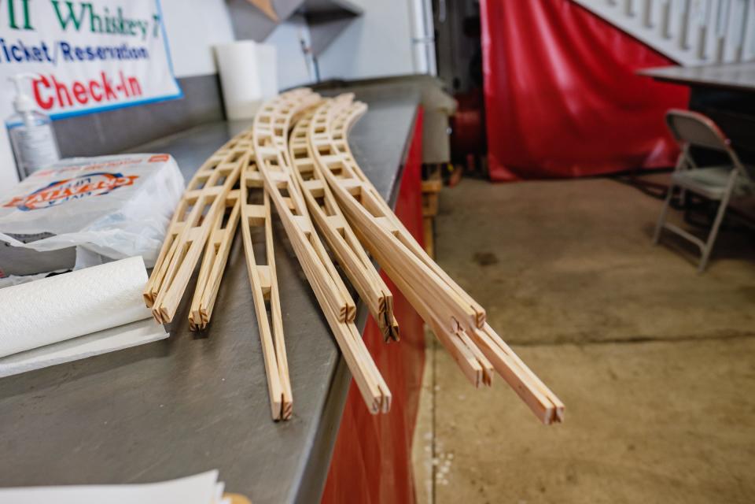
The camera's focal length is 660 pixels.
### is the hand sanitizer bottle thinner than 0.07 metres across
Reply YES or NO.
NO.

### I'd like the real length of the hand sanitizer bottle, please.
About 0.20 metres.

